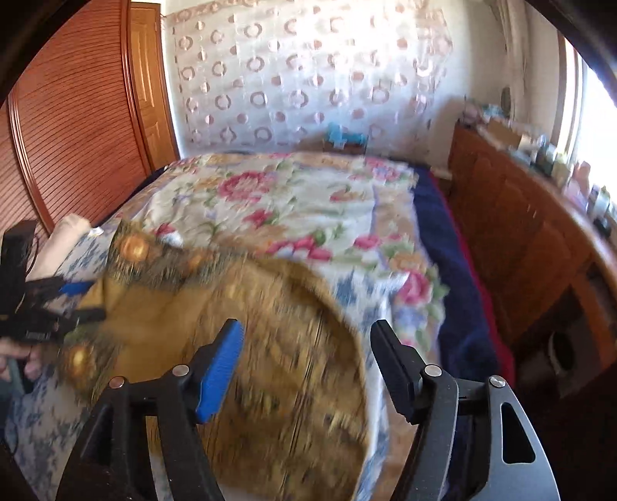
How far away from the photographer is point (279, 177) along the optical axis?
1.081 metres

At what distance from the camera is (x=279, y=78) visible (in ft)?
4.698

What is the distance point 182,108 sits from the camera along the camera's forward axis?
1636mm

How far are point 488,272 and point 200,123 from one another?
8.144 ft

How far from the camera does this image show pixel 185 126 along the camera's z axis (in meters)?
1.778

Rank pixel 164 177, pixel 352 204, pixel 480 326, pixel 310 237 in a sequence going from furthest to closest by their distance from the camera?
pixel 164 177
pixel 352 204
pixel 310 237
pixel 480 326

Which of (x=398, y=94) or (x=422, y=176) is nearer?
(x=422, y=176)

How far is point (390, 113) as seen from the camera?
4.918 feet

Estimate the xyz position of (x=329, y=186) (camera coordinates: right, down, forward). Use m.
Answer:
(0.104, -0.341, 1.018)

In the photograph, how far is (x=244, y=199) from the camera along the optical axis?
94.0 centimetres

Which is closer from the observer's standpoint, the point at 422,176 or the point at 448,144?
the point at 422,176

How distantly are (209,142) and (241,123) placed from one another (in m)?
0.382

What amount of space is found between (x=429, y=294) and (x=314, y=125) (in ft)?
5.404

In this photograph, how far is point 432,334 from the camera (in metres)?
0.531

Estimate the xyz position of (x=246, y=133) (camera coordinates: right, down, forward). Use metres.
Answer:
(-0.514, -1.125, 1.813)

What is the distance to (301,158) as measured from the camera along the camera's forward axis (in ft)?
3.984

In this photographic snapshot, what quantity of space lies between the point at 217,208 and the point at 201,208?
7.6 cm
